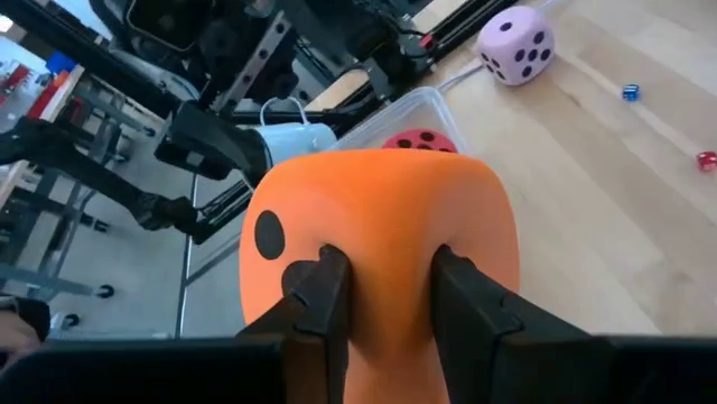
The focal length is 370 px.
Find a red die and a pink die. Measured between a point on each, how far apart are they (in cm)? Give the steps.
Red die: at (424, 139), depth ≈ 43.7 cm
Pink die: at (517, 39), depth ≈ 49.4 cm
Offset in the image plane ≈ 20.0 cm
Depth offset = 49.4 - 43.7 = 5.7 cm
Distance = √(offset in the image plane² + depth offset²) = √(20.0² + 5.7²) = 20.8 cm
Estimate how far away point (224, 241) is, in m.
2.51
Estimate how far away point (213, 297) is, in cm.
226.8
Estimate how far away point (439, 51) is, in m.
0.68
